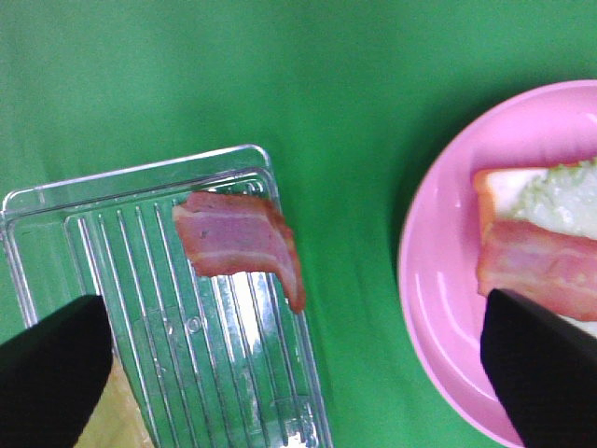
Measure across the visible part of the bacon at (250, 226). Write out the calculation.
Physical size ≈ 4.5 cm
Edge pixels: (233, 272), (261, 199)
Size in the image = √((261 - 233)² + (272 - 199)²) = 78 px
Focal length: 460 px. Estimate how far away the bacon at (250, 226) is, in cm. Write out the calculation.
Distance from the camera = focal length × physical size / size in the image = 460 × 4.5 / 78 = 26.5 cm
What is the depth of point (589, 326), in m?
0.253
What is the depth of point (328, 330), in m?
0.284
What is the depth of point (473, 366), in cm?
27.5
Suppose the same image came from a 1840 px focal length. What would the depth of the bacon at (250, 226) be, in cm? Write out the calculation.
Distance from the camera = focal length × physical size / size in the image = 1840 × 4.5 / 78 = 106.2 cm
